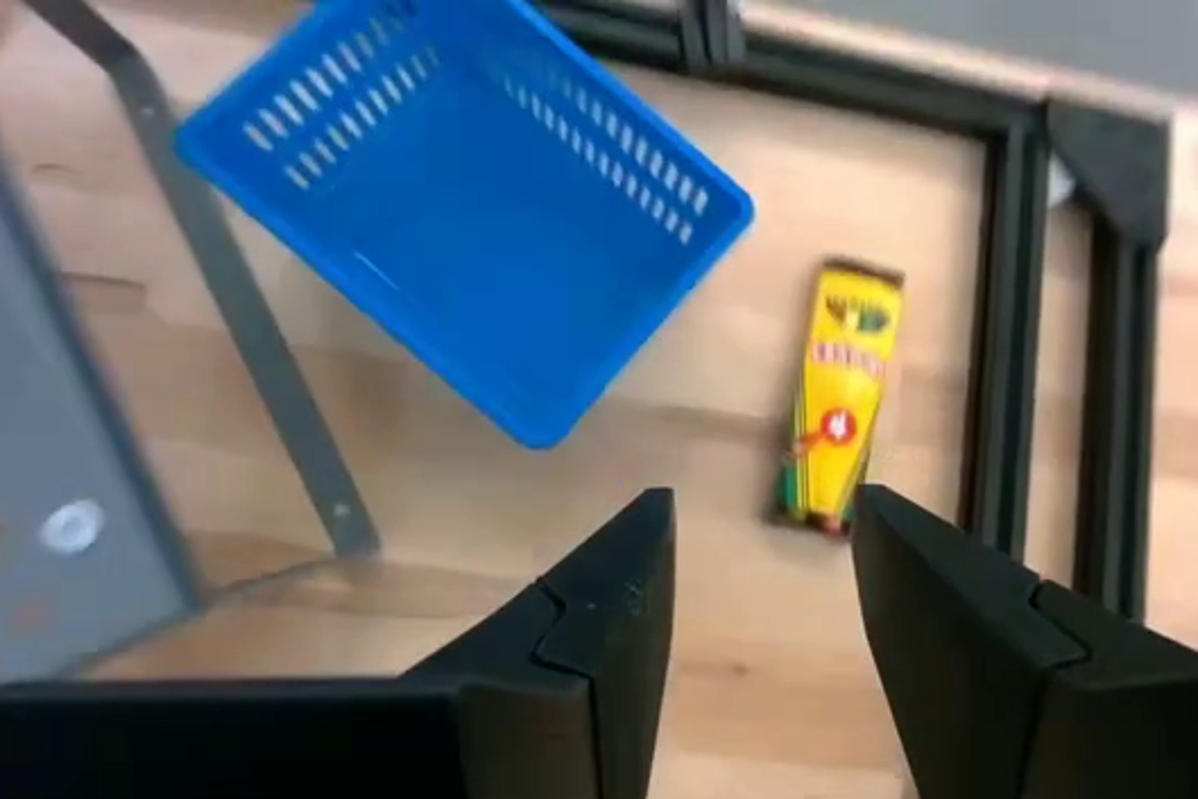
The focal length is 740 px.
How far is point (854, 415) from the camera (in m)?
0.291
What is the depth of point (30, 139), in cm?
27.5
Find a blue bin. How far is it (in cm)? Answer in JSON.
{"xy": [478, 204], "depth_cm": 29.6}
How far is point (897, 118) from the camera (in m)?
0.329
